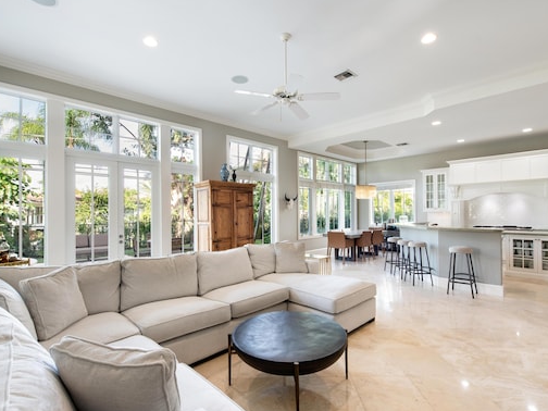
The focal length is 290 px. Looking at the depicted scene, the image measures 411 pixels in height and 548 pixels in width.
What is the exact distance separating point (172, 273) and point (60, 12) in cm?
281

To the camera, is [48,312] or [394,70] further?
[394,70]

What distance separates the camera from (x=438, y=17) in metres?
2.90

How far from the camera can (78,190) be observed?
4.51 m

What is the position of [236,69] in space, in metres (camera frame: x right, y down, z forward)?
(-0.51, -1.88, 4.05)

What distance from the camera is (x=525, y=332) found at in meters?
3.10

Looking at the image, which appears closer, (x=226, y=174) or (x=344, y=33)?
(x=344, y=33)

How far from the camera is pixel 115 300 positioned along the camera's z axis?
2.68m

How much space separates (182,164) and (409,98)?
4275mm

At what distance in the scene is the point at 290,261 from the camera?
4.05 m

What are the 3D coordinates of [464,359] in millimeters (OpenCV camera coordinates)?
(1747, 1408, 2572)

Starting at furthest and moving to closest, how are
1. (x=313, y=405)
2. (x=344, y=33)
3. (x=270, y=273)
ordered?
(x=270, y=273) > (x=344, y=33) > (x=313, y=405)

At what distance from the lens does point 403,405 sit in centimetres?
201

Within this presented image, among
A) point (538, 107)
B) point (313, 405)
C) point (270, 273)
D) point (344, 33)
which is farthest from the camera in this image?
point (538, 107)

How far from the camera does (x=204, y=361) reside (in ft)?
8.79

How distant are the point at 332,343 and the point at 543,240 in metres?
5.85

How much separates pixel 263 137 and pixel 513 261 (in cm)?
603

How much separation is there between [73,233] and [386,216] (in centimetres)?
855

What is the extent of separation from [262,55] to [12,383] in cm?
380

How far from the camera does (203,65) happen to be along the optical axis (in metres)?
3.98

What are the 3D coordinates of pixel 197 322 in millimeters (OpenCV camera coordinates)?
(-675, 1036, 2560)

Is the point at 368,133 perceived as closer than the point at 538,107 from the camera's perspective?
No

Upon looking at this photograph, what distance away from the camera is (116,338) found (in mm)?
2121
